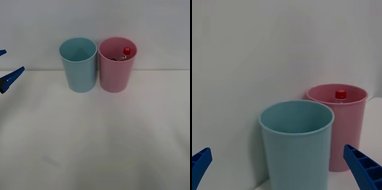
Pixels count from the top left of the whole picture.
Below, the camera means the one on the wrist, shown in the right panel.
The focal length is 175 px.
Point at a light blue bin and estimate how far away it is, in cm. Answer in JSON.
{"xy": [296, 155], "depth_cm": 34.1}
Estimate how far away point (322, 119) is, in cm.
42.3
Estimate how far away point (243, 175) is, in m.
0.450
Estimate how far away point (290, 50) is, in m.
0.457
